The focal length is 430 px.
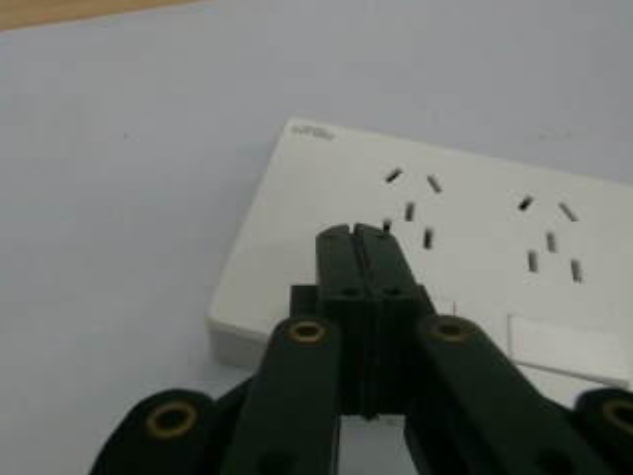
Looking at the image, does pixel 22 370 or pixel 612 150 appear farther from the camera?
pixel 612 150

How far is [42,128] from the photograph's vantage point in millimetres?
179

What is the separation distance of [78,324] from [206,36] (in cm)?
17.1

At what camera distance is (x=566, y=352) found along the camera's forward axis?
11.2 centimetres

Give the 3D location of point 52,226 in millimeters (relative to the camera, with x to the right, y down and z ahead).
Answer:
(-94, -4, 150)

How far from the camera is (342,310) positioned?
79 mm

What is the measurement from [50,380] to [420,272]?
109 mm

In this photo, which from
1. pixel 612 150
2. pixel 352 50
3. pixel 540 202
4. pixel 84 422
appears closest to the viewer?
pixel 84 422

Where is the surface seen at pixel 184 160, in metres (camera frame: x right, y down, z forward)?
(-0.054, -0.031, 0.175)

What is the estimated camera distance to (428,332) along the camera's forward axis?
0.242ft

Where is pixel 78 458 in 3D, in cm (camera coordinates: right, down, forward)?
(-6.1, 5.7, 10.9)

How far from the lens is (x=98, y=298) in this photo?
5.34 inches

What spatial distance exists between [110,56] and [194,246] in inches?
5.09

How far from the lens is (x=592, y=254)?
0.132m

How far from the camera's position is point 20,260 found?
0.463ft

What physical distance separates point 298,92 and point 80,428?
164mm

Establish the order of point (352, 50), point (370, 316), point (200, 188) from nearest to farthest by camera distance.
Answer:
1. point (370, 316)
2. point (200, 188)
3. point (352, 50)

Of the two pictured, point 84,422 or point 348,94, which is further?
point 348,94

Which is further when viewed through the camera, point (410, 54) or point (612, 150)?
point (410, 54)

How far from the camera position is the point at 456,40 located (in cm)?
25.2

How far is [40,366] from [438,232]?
4.83 inches

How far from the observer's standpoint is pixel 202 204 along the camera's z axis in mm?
162

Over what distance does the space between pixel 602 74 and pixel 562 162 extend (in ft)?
0.294
